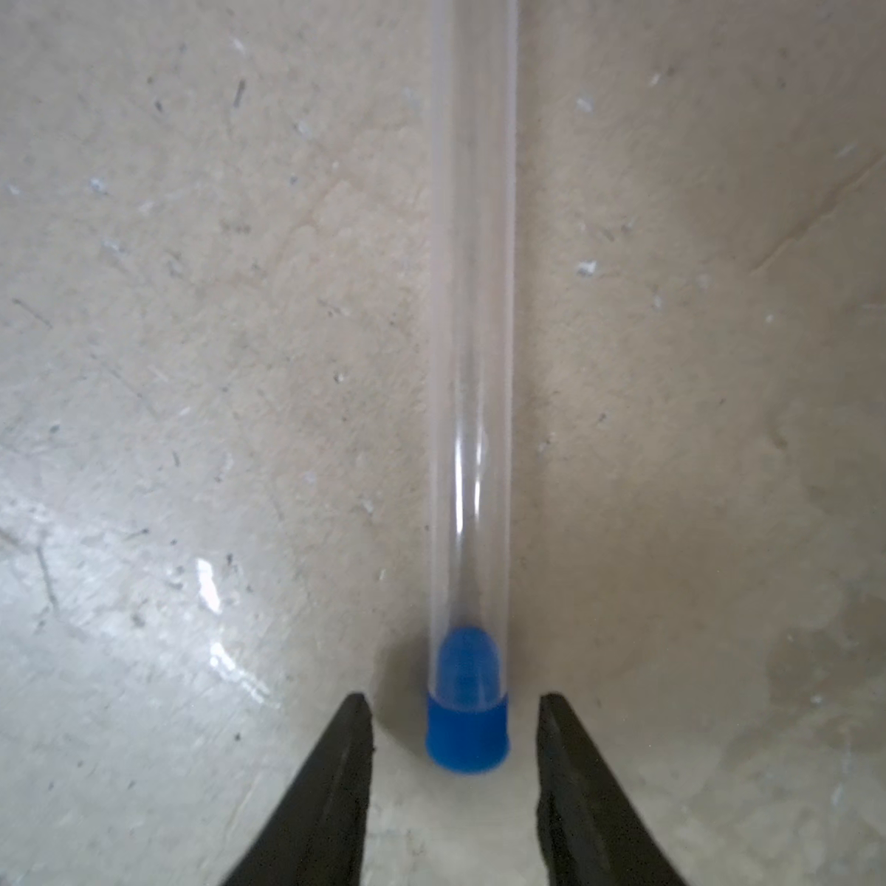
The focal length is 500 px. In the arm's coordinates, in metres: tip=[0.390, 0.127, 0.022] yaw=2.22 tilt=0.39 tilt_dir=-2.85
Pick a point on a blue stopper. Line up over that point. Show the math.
Blue stopper: at (466, 729)
Spot straight below the gripper: (456, 724)
Offset right in the picture ~ 0.002 m
Offset up in the picture ~ 0.001 m
Picture right, in the arm's axes = (cos(yaw), sin(yaw)) = (cos(2.22), sin(2.22)) = (-0.605, 0.797)
Picture up, in the arm's axes = (-sin(yaw), cos(yaw)) = (-0.797, -0.605)
Move = offset right * picture right + offset up * picture up = 0.002 * (-0.605, 0.797) + 0.001 * (-0.797, -0.605) = (-0.002, 0.001) m
Target = tip + move = (0.390, 0.127) + (-0.002, 0.001) = (0.388, 0.128) m
Length of the move = sqrt((-0.002)**2 + 0.001**2) = 0.002 m
Lined up before the move (within 0.02 m)? 0.002 < 0.02, so yes
